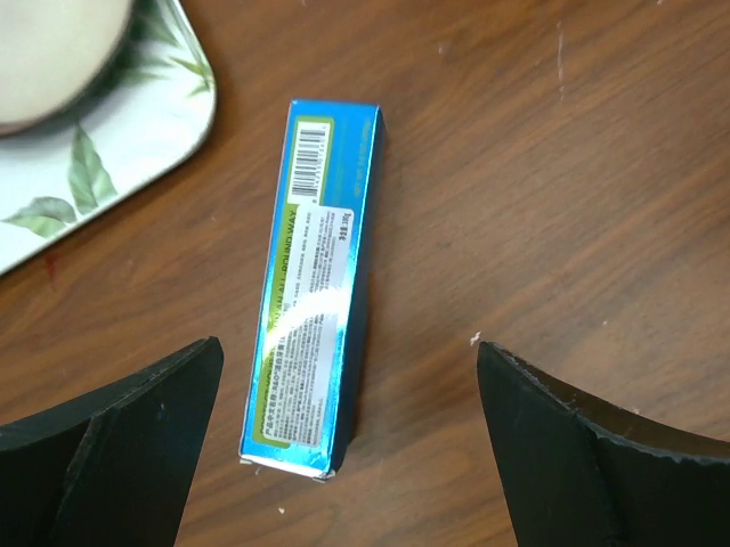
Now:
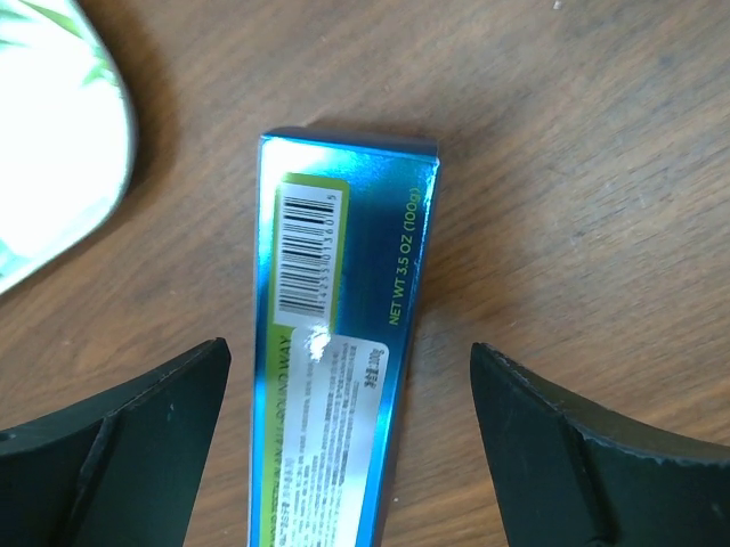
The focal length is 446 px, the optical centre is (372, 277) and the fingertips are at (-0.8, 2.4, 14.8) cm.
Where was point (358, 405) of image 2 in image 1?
[335, 254]
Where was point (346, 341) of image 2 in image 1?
[329, 210]
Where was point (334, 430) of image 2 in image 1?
[318, 275]
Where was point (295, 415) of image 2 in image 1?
[294, 268]
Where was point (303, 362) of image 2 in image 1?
[302, 227]
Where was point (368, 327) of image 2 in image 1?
[342, 201]
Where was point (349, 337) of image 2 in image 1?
[331, 207]
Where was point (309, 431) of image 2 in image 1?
[302, 279]
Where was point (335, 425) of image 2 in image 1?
[319, 271]
